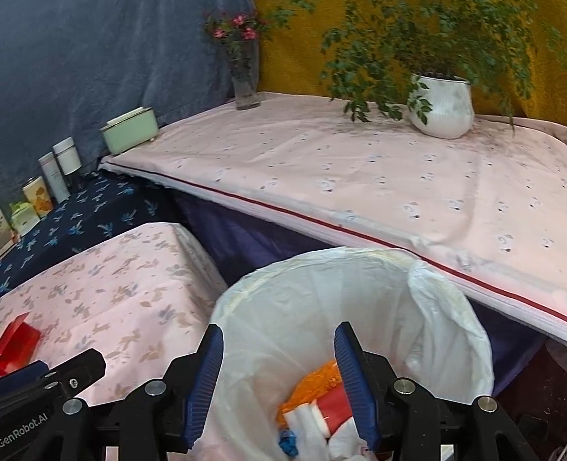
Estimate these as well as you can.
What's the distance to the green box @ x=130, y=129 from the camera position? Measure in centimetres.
83.0
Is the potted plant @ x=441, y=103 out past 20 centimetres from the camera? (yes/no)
yes
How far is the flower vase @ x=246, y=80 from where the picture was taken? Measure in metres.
1.027
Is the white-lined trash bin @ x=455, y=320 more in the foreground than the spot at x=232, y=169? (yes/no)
yes
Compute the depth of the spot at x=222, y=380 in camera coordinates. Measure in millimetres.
212
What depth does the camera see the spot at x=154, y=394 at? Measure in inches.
2.6
